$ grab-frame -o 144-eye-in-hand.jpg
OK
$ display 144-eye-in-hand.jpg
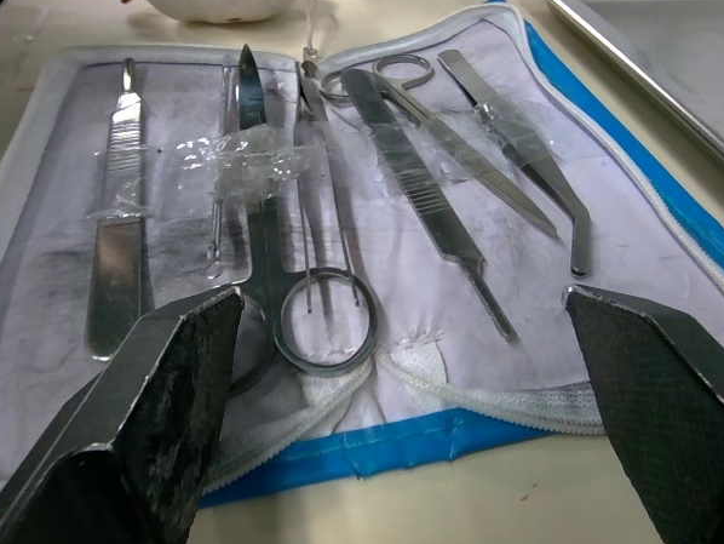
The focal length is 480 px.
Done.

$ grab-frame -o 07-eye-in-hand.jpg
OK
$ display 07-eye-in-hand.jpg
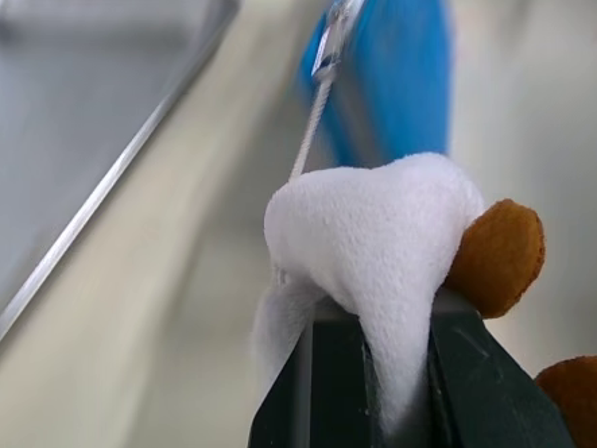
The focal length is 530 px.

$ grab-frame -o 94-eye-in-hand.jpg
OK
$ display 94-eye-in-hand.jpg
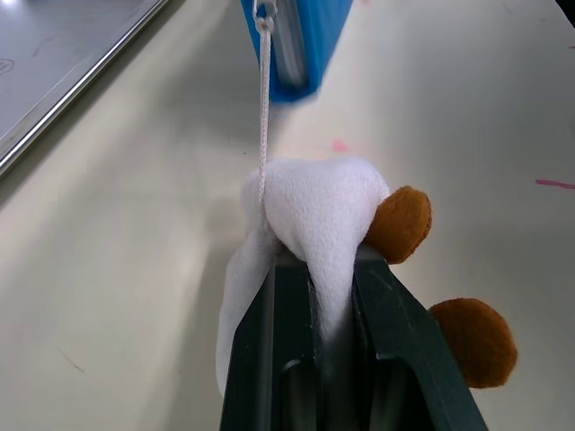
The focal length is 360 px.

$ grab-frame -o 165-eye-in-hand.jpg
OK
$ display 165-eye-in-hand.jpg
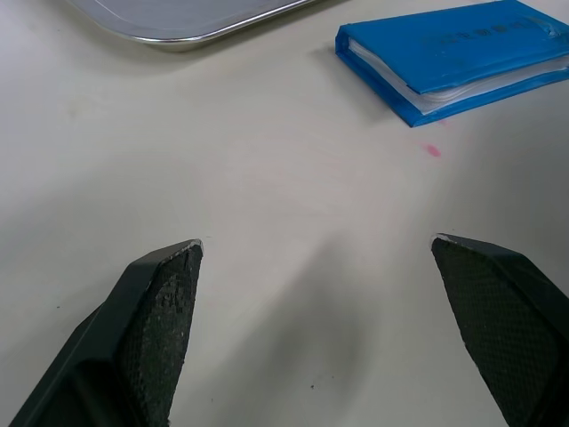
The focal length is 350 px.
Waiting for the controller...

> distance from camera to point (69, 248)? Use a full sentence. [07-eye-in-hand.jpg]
The distance from the camera to point (69, 248) comes out to 20.8 cm.
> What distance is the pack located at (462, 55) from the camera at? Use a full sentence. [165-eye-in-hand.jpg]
The pack located at (462, 55) is at a depth of 21.1 cm.
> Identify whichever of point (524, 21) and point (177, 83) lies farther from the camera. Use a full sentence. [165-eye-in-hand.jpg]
Looking at point (524, 21) and point (177, 83), the one further back is point (524, 21).
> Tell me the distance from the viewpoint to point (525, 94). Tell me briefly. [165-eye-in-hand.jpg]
In camera coordinates, point (525, 94) has a depth of 24.1 cm.
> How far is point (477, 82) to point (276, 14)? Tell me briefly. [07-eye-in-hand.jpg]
The estimated distance from point (276, 14) to point (477, 82) is 14.1 cm.
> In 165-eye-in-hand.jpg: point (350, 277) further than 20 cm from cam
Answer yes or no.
no
